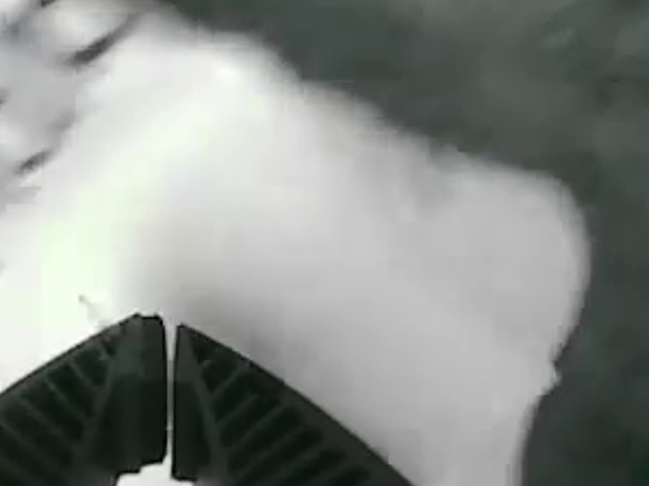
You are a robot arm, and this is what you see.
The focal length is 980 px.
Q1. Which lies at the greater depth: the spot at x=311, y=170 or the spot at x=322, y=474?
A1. the spot at x=311, y=170

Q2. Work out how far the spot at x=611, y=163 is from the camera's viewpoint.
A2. 0.164 m

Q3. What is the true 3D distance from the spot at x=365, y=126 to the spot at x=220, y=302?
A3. 0.036 m

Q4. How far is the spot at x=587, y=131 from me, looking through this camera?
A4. 0.162 m

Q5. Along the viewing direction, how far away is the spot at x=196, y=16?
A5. 0.144 m

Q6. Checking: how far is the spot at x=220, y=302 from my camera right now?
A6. 0.155 m

